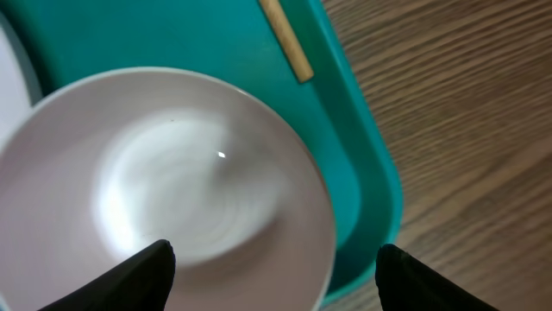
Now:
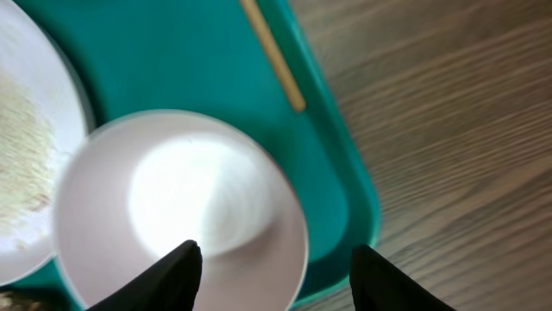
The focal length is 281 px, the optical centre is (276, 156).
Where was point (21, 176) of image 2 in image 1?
out of view
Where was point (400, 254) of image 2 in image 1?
[416, 244]
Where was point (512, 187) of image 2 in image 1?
[530, 163]
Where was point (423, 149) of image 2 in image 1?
[440, 125]
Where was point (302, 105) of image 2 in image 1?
[308, 73]
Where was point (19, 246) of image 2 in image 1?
out of view
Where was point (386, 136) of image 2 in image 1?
[401, 111]
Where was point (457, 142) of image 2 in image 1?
[475, 116]
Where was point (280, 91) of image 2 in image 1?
[282, 57]
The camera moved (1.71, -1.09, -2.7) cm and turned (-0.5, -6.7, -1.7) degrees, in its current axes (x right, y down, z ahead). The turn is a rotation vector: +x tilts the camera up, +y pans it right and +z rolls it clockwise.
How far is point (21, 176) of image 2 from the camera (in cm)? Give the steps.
Same point in image 1: out of view, so can't triangulate
Depth ≈ 17.4 cm
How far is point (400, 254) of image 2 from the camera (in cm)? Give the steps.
Same point in image 1: (416, 244)
Lens distortion: small
Without the rotation = (416, 244) rotated by (0.5, 6.7, 1.7) degrees = (456, 252)
Parallax in x = 456 − 400 = 56 px
Pixels from centre = 456 − 276 = 180 px
Depth = (focal length × move right − pixels from centre × move ahead) / parallax = (281 × 1.71 − 180 × (-2.7)) / 56 = (480.51 − (-486)) / 56 = 966.51 / 56 = 17.3 cm
